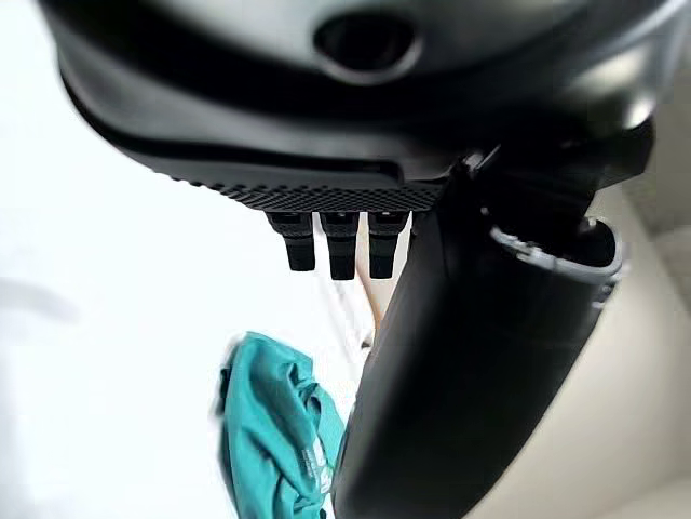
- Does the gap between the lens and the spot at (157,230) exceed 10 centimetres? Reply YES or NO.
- YES
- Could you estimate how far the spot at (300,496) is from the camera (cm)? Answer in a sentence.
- Measured from the camera, the spot at (300,496) is 32 centimetres away.
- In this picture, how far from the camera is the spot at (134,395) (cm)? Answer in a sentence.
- The camera sees the spot at (134,395) at a depth of 22 centimetres.
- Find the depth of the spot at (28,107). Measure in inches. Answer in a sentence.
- Along the camera's viewing axis, the spot at (28,107) is 9 inches out.
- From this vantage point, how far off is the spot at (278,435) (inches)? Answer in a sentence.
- Along the camera's viewing axis, the spot at (278,435) is 13 inches out.
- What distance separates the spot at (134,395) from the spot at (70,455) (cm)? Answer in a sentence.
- The segment joining the spot at (134,395) and the spot at (70,455) has a length of 4 centimetres.
